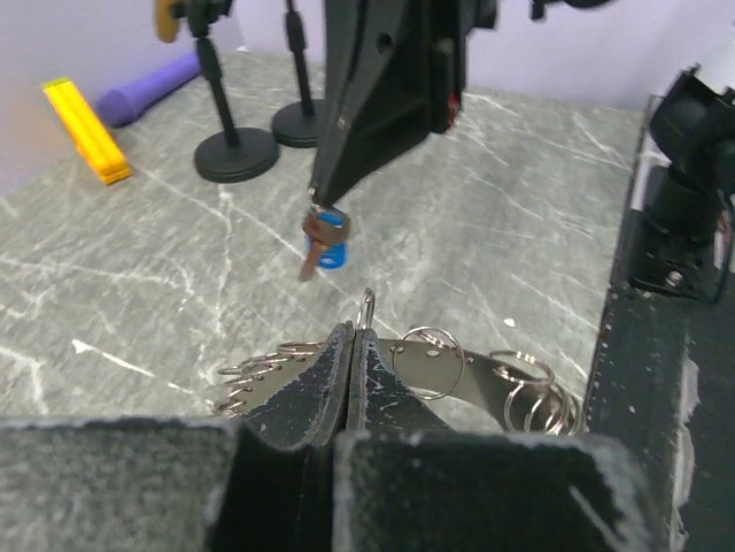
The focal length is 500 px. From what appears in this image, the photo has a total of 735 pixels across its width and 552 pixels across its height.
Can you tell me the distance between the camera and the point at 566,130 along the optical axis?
0.648 meters

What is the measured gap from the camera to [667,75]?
66.2cm

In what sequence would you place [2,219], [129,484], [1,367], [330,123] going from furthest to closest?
[2,219], [1,367], [330,123], [129,484]

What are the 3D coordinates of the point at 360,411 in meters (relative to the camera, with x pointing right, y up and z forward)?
(-0.001, -0.023, 0.085)

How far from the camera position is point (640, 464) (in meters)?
0.340

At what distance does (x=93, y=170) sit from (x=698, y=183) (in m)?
0.692

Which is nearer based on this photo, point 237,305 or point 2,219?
point 237,305

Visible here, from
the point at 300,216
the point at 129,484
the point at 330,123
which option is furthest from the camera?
the point at 300,216

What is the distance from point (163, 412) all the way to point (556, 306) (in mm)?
348

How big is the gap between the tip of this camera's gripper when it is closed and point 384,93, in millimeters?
149

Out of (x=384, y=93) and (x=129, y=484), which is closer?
(x=129, y=484)

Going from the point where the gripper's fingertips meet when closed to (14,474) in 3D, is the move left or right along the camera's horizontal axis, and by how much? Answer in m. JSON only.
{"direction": "left", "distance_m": 0.020}

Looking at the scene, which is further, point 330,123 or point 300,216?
point 300,216

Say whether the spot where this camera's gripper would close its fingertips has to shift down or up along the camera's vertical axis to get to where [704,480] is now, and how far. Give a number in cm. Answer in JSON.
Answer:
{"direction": "down", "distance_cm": 11.9}

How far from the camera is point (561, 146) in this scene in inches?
24.52

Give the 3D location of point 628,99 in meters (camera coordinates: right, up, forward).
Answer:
(0.377, 0.254, 0.704)

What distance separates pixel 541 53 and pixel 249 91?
445 mm

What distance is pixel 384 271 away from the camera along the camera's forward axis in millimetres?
491

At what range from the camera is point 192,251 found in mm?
531

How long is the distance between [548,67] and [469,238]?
370 millimetres

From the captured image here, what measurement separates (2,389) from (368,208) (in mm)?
382

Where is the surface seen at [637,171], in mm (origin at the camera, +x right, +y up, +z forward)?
(318, 122, 574)

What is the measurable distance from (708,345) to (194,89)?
781 mm

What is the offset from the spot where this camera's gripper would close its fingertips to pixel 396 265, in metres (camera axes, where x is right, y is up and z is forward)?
(0.032, 0.029, 0.346)

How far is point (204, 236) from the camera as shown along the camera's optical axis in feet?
1.798

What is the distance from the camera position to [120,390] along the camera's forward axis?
417 millimetres

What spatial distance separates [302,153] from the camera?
651 mm
